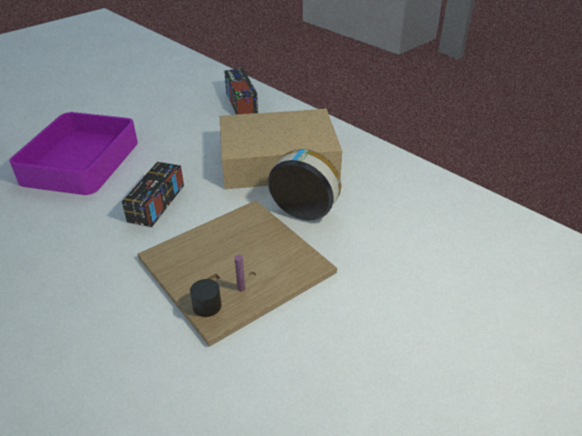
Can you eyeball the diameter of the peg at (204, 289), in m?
0.029

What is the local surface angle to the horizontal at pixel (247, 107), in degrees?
90

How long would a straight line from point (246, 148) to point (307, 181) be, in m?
0.125

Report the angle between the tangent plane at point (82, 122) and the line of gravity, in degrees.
0

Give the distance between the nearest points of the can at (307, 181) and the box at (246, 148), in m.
0.029

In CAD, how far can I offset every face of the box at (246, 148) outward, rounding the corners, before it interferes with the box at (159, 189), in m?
0.053

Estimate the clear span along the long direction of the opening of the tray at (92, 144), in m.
0.138

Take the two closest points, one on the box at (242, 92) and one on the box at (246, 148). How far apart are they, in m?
0.071

